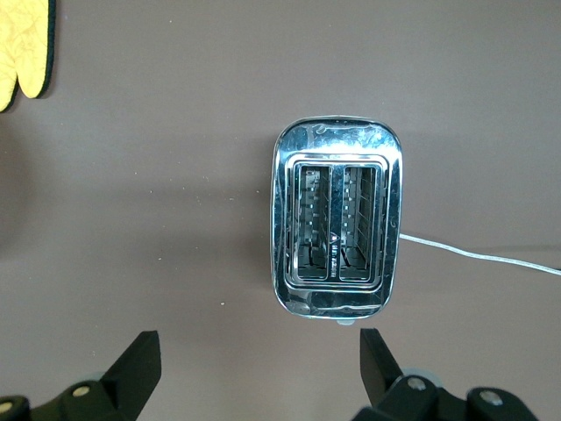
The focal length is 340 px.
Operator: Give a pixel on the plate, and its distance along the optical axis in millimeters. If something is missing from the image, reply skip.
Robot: skip
